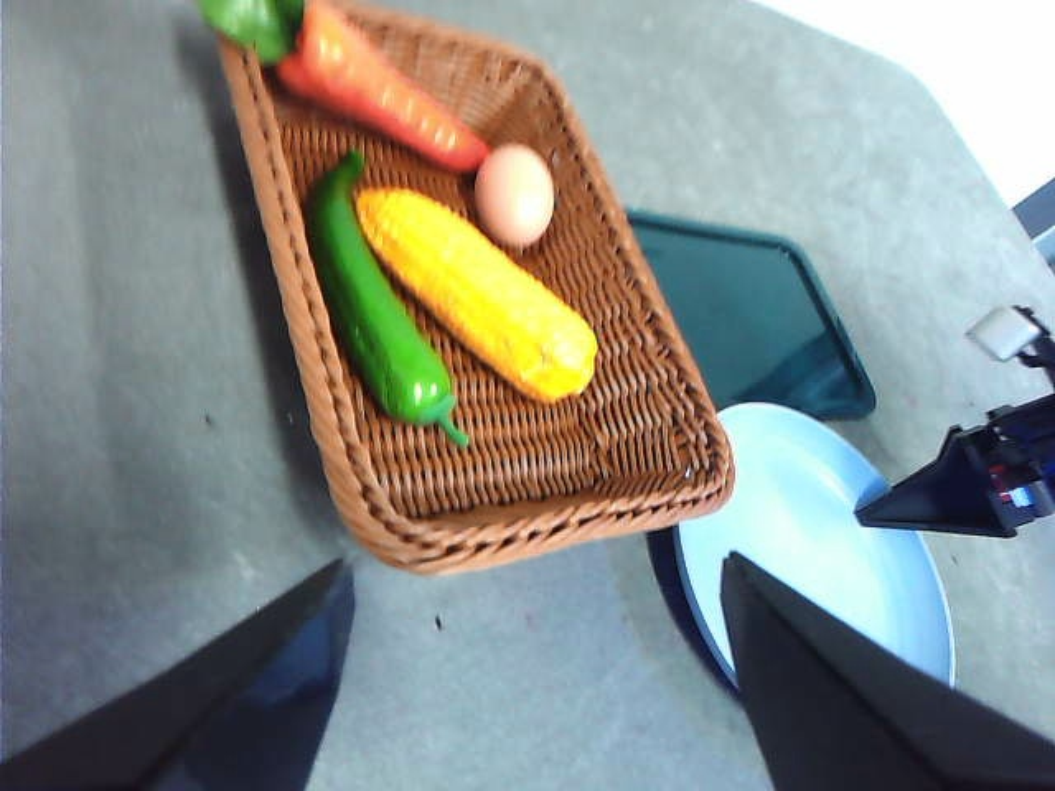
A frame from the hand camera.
Need to know the nearer one: the carrot or the green pepper.

The green pepper, I think.

How wide should I open the fingers to get around the corn?

4.4cm, roughly.

How wide is the pinkish egg, for grasping purposes?

About 4.3cm, judging by the image.

For this image, determine the depth of the flat black tray.

It's 55.2cm away.

Before I go further, how long is the corn?

It comes to about 14.4cm.

